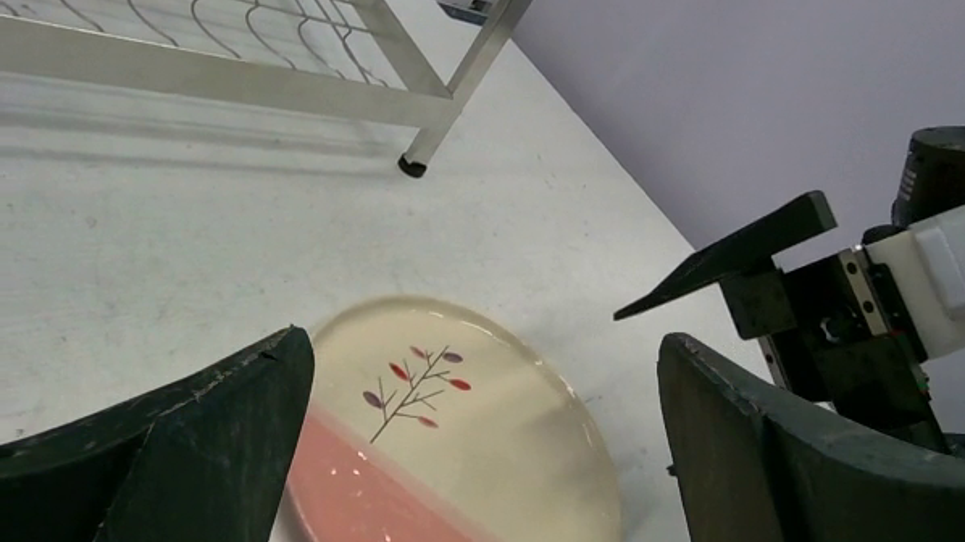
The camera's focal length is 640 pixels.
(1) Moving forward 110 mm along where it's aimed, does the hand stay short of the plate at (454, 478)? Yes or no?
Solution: No
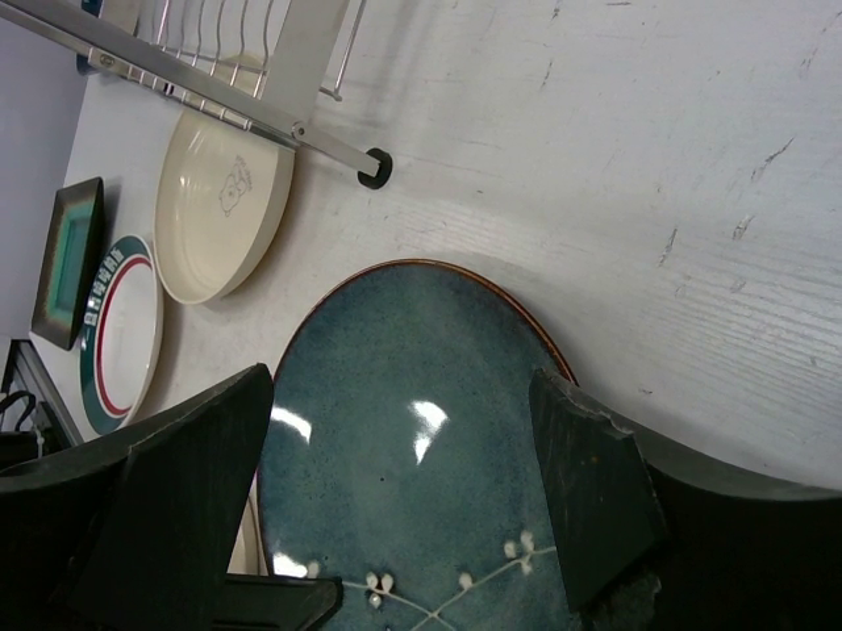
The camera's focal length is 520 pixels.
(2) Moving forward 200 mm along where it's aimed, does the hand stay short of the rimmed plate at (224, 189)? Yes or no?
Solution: Yes
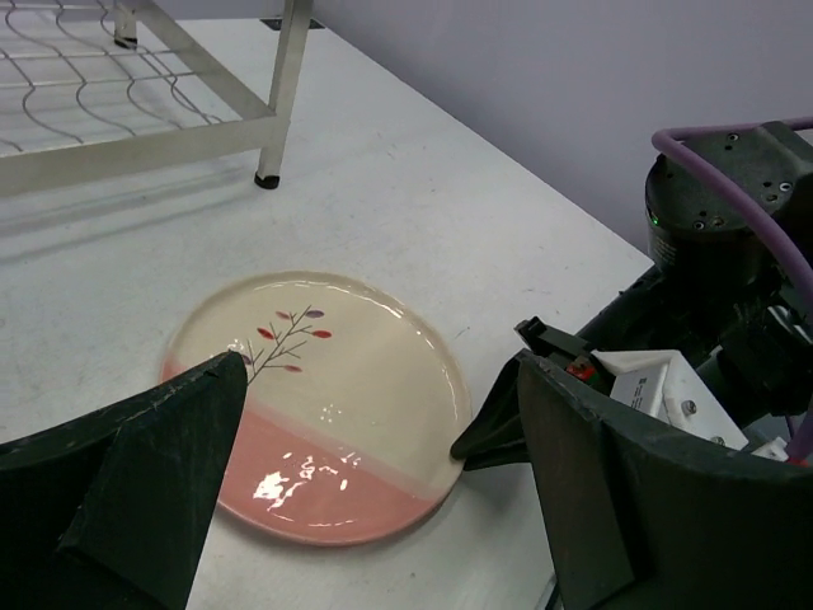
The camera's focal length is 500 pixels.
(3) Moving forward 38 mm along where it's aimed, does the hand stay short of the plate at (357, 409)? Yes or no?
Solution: Yes
